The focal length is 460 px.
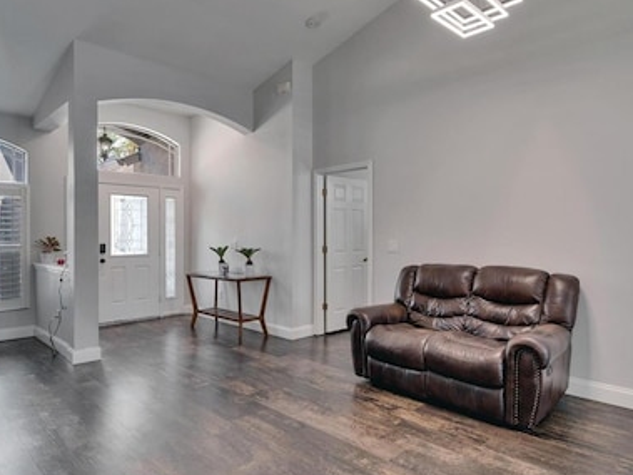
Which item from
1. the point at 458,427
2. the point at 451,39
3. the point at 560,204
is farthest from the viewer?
the point at 451,39

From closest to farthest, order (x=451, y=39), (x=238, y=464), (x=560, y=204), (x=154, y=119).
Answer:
(x=238, y=464) < (x=560, y=204) < (x=451, y=39) < (x=154, y=119)

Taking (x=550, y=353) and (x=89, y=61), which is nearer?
(x=550, y=353)

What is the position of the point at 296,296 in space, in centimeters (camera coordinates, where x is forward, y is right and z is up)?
(548, -23, -71)

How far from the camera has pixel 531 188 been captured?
377cm

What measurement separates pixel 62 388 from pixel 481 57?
4.57 meters

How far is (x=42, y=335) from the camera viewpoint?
214 inches

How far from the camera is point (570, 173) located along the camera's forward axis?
357 cm

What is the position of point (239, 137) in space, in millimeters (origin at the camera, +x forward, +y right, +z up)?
(6246, -1041, 1357)

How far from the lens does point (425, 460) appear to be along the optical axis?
2554mm

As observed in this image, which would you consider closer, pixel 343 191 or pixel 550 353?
pixel 550 353

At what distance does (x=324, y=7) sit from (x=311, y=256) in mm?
2761

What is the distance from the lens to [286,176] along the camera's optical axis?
550 cm

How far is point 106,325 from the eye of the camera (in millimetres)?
6211

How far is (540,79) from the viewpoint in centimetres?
372

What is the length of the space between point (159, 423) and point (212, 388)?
689mm

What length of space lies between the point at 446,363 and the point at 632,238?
65.3 inches

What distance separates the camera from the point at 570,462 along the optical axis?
2515mm

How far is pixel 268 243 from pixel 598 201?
12.0 ft

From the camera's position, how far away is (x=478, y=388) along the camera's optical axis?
3.06 metres

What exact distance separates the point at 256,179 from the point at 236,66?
4.63ft

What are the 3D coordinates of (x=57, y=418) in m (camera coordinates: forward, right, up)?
(3.18, -1.78, -1.25)

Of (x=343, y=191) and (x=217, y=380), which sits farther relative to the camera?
(x=343, y=191)
